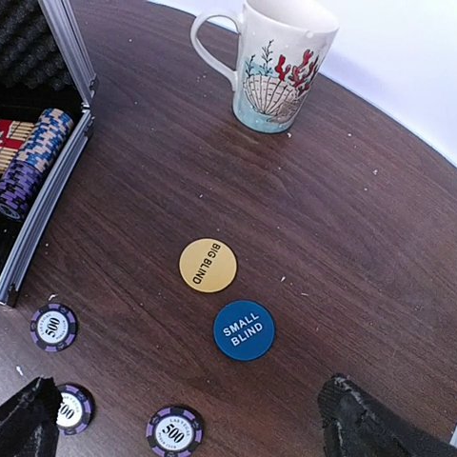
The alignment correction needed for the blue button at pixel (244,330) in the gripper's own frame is 4 centimetres to the right and 8 centimetres down.
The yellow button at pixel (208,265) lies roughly 18 centimetres from the fingertips.
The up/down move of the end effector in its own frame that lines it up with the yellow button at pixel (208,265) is 5 centimetres down.
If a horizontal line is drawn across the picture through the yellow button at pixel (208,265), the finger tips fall below it.
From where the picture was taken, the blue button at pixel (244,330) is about 24 centimetres away.
